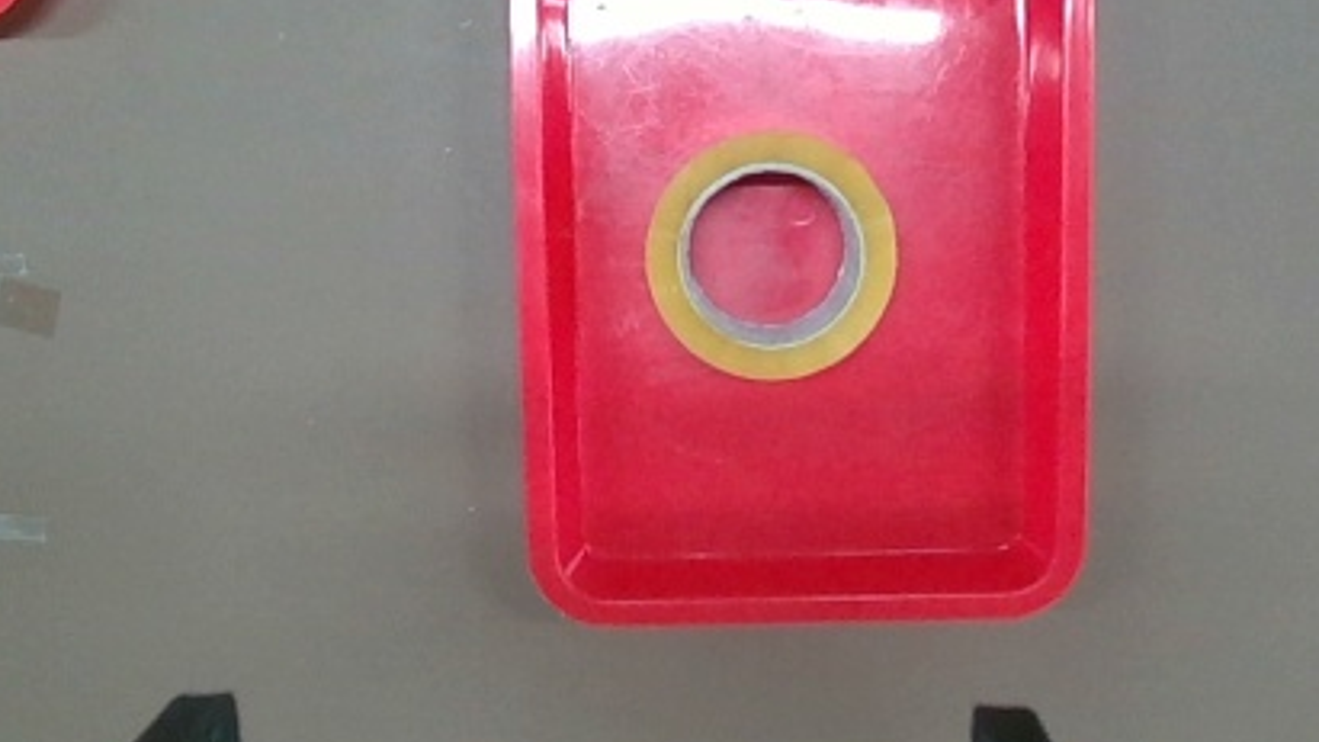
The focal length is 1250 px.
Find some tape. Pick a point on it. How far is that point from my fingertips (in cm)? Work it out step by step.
Where the fingertips would meet: at (616, 734), depth ≈ 16.4 cm
Tape: at (771, 354), depth ≈ 58.0 cm
Ahead = object depth − fingertip depth = 58.0 − 16.4 = 41.6 cm
Right of the fingertips ≈ 4.5 cm
Down from the fingertips ≈ -2.6 cm
Distance = √(ahead² + right² + down²) = √(41.6² + 4.5² + (-2.6)²) = 41.9 cm
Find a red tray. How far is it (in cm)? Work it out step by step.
Pixel: (893, 470)
Edges: (522, 268), (1090, 259)
Size in pixels = √((1090 − 522)² + (268 − 259)²) = 568 px
Real size ≈ 26.2 cm
Distance = focal length × real size ÷ size in pixels = 1250 × 26.2 ÷ 568 = 57.7 cm
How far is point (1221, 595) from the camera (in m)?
0.617
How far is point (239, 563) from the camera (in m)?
0.621
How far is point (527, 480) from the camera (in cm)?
58.5
